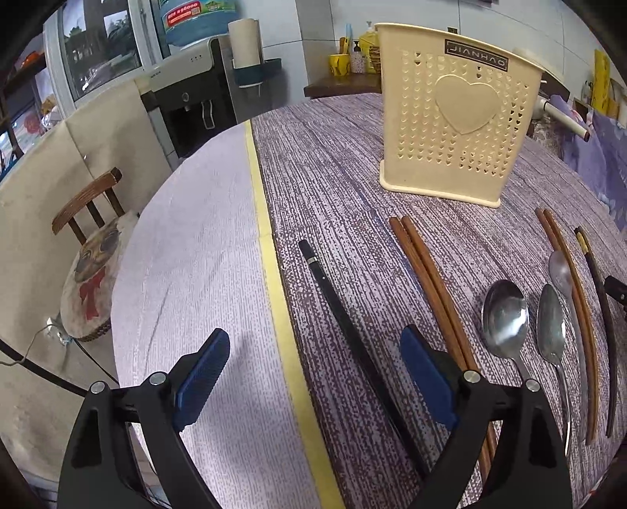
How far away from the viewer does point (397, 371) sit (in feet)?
0.381

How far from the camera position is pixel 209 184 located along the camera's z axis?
10.22 inches

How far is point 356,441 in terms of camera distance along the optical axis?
3.73 inches

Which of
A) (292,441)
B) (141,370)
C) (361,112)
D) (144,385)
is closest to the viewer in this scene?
(144,385)

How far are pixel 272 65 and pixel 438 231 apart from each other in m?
0.754

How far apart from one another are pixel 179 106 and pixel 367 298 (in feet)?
2.826

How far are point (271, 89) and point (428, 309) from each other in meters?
0.949

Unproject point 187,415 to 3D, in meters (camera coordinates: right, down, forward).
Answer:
(-0.044, 0.053, 0.063)

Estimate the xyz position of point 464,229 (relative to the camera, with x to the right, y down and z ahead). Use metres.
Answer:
(0.128, -0.029, 0.174)

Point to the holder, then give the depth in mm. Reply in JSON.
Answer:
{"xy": [455, 114], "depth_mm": 136}

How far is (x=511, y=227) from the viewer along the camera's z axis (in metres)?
0.170

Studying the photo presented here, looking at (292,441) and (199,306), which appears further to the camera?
(199,306)

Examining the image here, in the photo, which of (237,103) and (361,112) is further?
(237,103)

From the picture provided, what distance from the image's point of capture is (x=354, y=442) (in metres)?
0.095

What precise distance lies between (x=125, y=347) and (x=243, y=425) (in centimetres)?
11.7

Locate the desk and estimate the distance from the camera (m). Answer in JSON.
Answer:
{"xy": [345, 165], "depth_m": 0.251}

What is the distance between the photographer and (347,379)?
0.386 ft

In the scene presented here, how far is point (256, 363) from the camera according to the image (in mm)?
128

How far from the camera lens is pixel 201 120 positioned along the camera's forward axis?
2.110ft

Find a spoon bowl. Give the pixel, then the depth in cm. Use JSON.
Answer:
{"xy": [506, 313], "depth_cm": 10.4}
